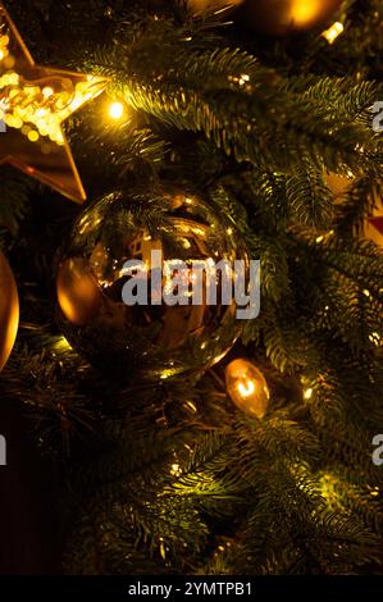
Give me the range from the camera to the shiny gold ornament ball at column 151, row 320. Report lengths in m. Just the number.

0.402

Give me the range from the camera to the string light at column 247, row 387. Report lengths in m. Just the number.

0.506

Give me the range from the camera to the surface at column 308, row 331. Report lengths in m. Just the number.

0.503

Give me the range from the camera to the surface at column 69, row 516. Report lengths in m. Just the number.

0.426

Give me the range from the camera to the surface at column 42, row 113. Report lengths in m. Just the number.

0.403

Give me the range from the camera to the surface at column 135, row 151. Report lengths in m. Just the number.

0.462

